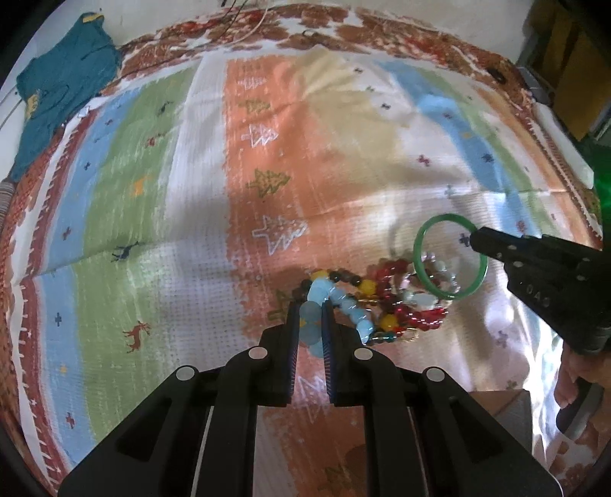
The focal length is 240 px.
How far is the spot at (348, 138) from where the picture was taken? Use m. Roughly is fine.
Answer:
0.25
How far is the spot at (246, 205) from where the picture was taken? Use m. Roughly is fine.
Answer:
0.20
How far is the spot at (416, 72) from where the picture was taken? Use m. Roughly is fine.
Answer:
0.39
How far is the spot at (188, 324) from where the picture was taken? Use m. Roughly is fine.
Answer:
0.16
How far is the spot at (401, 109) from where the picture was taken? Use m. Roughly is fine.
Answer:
0.29
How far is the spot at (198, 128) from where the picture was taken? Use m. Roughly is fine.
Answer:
0.24
